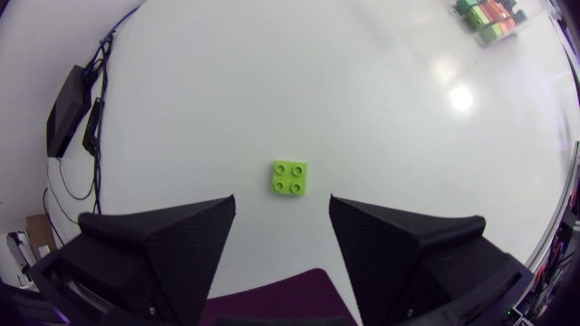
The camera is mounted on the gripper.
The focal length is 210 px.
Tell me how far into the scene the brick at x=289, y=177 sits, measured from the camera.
Close to 20.2 centimetres.
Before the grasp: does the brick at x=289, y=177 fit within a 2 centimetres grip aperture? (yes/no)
no
